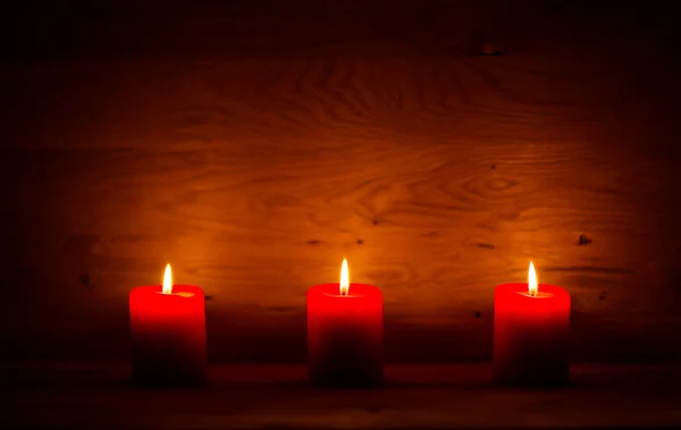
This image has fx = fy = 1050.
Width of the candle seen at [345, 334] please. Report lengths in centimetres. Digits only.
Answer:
5.8
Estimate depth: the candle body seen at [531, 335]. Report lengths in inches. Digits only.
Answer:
32.3
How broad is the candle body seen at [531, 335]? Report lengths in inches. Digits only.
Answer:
2.3
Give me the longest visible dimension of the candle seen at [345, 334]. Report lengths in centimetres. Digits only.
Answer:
9.8
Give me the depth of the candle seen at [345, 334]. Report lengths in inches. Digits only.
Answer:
32.2
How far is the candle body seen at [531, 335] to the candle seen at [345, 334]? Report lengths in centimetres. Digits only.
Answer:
14.5
